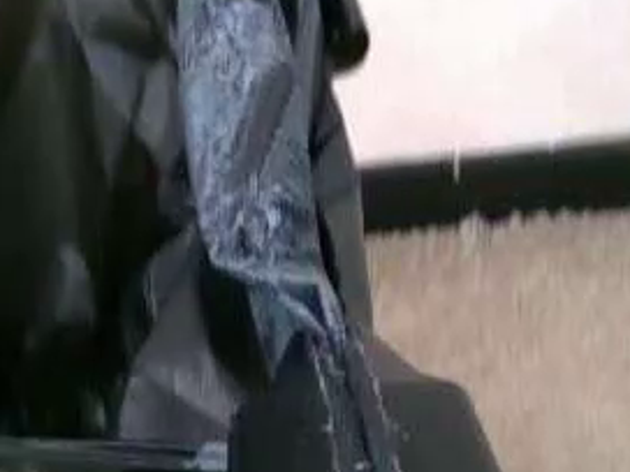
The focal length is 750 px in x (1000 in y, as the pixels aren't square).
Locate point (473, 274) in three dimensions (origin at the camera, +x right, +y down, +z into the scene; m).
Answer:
(0.119, 0.023, 0.592)

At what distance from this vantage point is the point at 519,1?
0.547m

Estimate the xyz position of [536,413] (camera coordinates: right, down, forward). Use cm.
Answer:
(14.5, 8.9, 50.8)

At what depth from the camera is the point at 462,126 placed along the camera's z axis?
0.590 meters

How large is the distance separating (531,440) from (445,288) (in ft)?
0.405

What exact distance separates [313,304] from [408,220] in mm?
487

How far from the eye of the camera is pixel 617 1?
1.776 ft

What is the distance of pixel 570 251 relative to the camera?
595mm

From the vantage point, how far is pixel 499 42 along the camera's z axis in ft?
1.837

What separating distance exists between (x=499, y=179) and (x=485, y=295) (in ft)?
0.224

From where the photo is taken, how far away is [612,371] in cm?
52.1

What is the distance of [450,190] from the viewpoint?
60.4cm

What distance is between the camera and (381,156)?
605 millimetres

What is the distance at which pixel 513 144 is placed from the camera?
1.940 ft

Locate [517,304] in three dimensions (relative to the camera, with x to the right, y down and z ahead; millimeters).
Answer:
(147, 39, 571)
